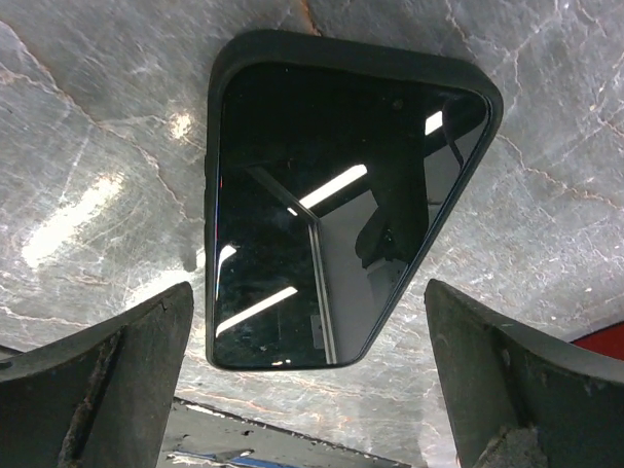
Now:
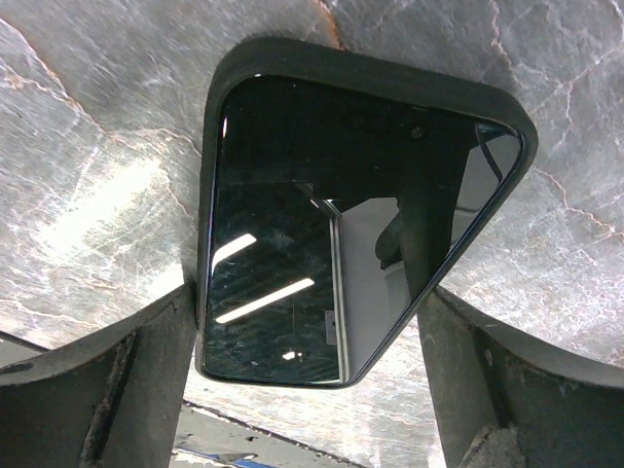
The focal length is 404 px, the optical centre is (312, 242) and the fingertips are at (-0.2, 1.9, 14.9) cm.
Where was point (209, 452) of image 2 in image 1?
[205, 452]
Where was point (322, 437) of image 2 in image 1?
[316, 424]
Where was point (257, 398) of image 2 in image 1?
[251, 388]
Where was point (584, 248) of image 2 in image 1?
[542, 206]
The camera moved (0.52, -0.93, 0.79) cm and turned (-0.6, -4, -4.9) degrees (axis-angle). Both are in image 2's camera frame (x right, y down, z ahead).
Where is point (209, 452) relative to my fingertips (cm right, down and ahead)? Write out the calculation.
Same point in image 1: (205, 452)
Lens distortion: small
Without the rotation = (205, 452) rotated by (0.6, 4, 4.9) degrees = (218, 435)
Disparity in y = 435 - 452 = -17 px
Pixels from centre = 435 - 242 = 193 px
Depth = (focal length * move down - pixels from centre * move ahead) / disparity = (404 * (-0.93) - 193 * 0.79) / (-17) = (-375.72 - 152.47) / (-17) = -528.19 / (-17) = 31.1 cm
Right of the camera ~ -8.0 cm
Down from the camera ~ 16.3 cm
From the fingertips = (right, down, depth) - fingertips = (-8.0, 16.3, 31.1) - (-0.2, 1.9, 14.9) = (-7.8, 14.4, 16.2) cm
Between the fingers? no
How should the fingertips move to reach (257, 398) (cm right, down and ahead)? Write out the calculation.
Same point in image 1: (251, 388)
Lens distortion: small
Without the rotation = (251, 388) rotated by (0.6, 4, 4.9) degrees = (268, 377)
Disparity in y = 377 - 398 = -21 px
Pixels from centre = 377 - 242 = 135 px
Depth = (focal length * move down - pixels from centre * move ahead) / disparity = (404 * (-0.93) - 135 * 0.79) / (-21) = (-375.72 - 106.65) / (-21) = -482.37 / (-21) = 23.0 cm
Right of the camera = (x - centre x) * depth / focal length = (257 - 312) * 23.0 / 404 = -3.1 cm
Down from the camera = (y - centre y) * depth / focal length = (398 - 242) * 23.0 / 404 = 8.9 cm
From the fingertips = (right, down, depth) - fingertips = (-3.1, 8.9, 23.0) - (-0.2, 1.9, 14.9) = (-2.9, 7.0, 8.1) cm
Between the fingers? no
